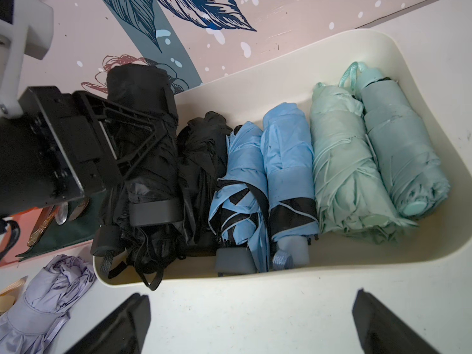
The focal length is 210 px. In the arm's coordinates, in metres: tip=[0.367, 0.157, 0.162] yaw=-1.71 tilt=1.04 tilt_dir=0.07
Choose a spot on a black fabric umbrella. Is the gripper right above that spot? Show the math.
Black fabric umbrella: pixel (202, 138)
Going straight down, the gripper lands at: (299, 313)
Error right in the picture ~ -0.097 m
Error up in the picture ~ 0.184 m
Picture right, in the arm's axes = (cos(yaw), sin(yaw)) = (cos(-1.71), sin(-1.71)) = (-0.139, -0.990)
Picture up, in the arm's axes = (-sin(yaw), cos(yaw)) = (0.990, -0.139)
Move = error right * picture right + error up * picture up = -0.097 * (-0.139, -0.990) + 0.184 * (0.990, -0.139) = (0.196, 0.070) m
New position = tip + move = (0.367, 0.157) + (0.196, 0.070) = (0.563, 0.227) m
Length of the move = sqrt(0.196**2 + 0.070**2) = 0.208 m
Lined up (within 0.02 m)? 0.208 >= 0.02, so no
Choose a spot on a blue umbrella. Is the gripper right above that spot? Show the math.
Blue umbrella: pixel (287, 149)
Going straight down, the gripper lands at: (299, 313)
Error right in the picture ~ 0.013 m, after correcting for the viewing angle (in raw pixels, the point is left of the landing spot)
Error up in the picture ~ 0.136 m
Picture right, in the arm's axes = (cos(yaw), sin(yaw)) = (cos(-1.71), sin(-1.71)) = (-0.139, -0.990)
Picture up, in the arm's axes = (-sin(yaw), cos(yaw)) = (0.990, -0.139)
Move = error right * picture right + error up * picture up = 0.013 * (-0.139, -0.990) + 0.136 * (0.990, -0.139) = (0.133, -0.032) m
New position = tip + move = (0.367, 0.157) + (0.133, -0.032) = (0.500, 0.125) m
Length of the move = sqrt(0.133**2 + (-0.032)**2) = 0.137 m
Lined up (within 0.02 m)? 0.137 >= 0.02, so no
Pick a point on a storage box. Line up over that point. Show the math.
Storage box: pixel (240, 96)
Going straight down, the gripper lands at: (299, 313)
Error right in the picture ~ -0.053 m
Error up in the picture ~ 0.268 m
Picture right, in the arm's axes = (cos(yaw), sin(yaw)) = (cos(-1.71), sin(-1.71)) = (-0.139, -0.990)
Picture up, in the arm's axes = (-sin(yaw), cos(yaw)) = (0.990, -0.139)
Move = error right * picture right + error up * picture up = -0.053 * (-0.139, -0.990) + 0.268 * (0.990, -0.139) = (0.273, 0.015) m
New position = tip + move = (0.367, 0.157) + (0.273, 0.015) = (0.640, 0.172) m
Length of the move = sqrt(0.273**2 + 0.015**2) = 0.273 m
Lined up before moving (within 0.02 m)? 0.273 >= 0.02, so no
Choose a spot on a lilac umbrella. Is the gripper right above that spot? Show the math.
Lilac umbrella: pixel (7, 352)
Going straight down, the gripper lands at: (299, 313)
Error right in the picture ~ -0.358 m
Error up in the picture ~ -0.041 m
Picture right, in the arm's axes = (cos(yaw), sin(yaw)) = (cos(-1.71), sin(-1.71)) = (-0.139, -0.990)
Picture up, in the arm's axes = (-sin(yaw), cos(yaw)) = (0.990, -0.139)
Move = error right * picture right + error up * picture up = -0.358 * (-0.139, -0.990) + (-0.041) * (0.990, -0.139) = (0.009, 0.360) m
New position = tip + move = (0.367, 0.157) + (0.009, 0.360) = (0.376, 0.517) m
Length of the move = sqrt(0.009**2 + 0.360**2) = 0.360 m
Lined up (within 0.02 m)? 0.360 >= 0.02, so no
